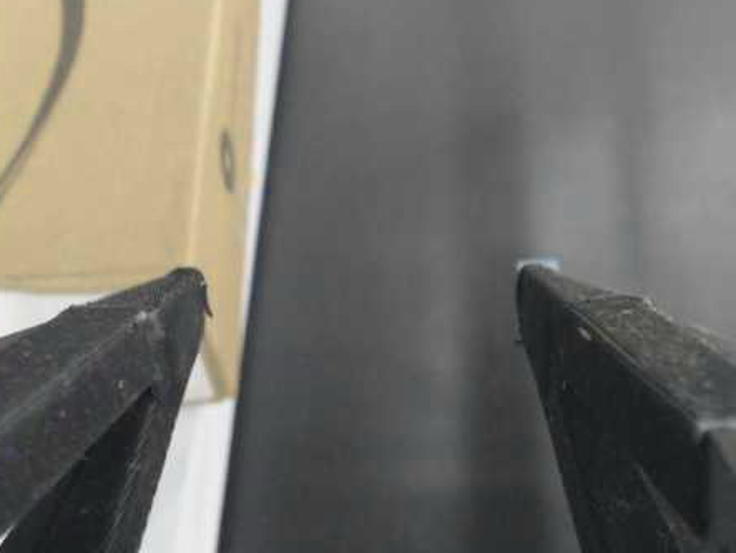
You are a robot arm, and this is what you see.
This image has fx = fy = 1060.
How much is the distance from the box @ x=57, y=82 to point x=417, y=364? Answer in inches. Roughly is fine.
approximately 8 in

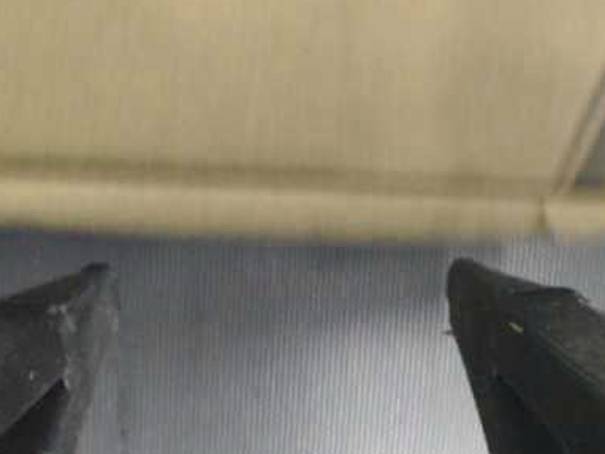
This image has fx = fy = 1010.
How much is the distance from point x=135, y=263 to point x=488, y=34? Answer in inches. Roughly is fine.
approximately 3 in

